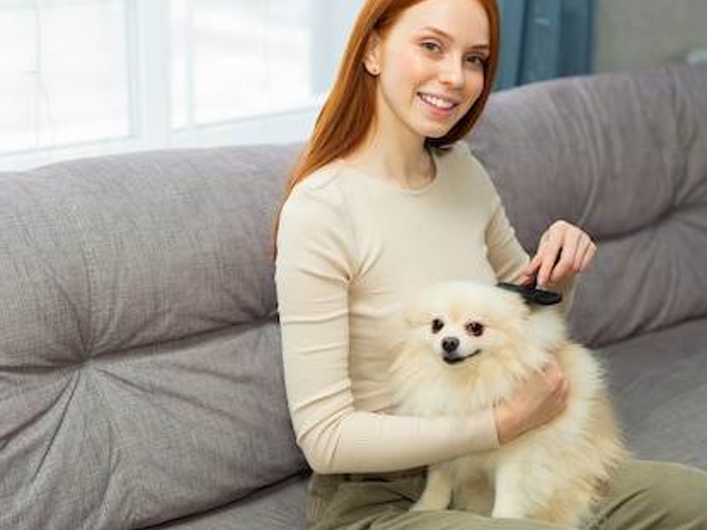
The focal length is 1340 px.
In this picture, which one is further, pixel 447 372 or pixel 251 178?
pixel 251 178

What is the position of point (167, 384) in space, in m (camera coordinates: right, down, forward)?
(-0.28, 0.18, 1.99)

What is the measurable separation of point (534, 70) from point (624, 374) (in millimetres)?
823

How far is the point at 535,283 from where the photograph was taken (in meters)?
1.91

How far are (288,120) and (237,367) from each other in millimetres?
774

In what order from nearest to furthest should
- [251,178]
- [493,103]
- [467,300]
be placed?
[467,300] < [251,178] < [493,103]

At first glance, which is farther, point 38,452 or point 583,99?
point 583,99

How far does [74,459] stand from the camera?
188 centimetres

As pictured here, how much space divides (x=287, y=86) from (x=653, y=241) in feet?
2.71

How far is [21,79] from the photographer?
2300mm

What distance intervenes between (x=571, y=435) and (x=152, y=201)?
71 cm

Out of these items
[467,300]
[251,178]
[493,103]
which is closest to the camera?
[467,300]

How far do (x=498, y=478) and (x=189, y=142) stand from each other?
3.34 feet

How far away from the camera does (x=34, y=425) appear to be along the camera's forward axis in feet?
6.12

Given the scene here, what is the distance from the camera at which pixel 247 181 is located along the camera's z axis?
213cm

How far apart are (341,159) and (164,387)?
44 cm

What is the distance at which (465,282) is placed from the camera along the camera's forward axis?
181 cm

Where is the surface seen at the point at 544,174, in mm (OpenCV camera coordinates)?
(365, -172, 2546)

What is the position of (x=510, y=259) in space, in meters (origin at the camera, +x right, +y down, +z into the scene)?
(0.25, -0.01, 2.08)

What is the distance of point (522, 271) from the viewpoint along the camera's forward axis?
2088 millimetres

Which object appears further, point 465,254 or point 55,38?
point 55,38

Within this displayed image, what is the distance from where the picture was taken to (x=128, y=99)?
8.08 feet

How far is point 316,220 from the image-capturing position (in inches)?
70.2
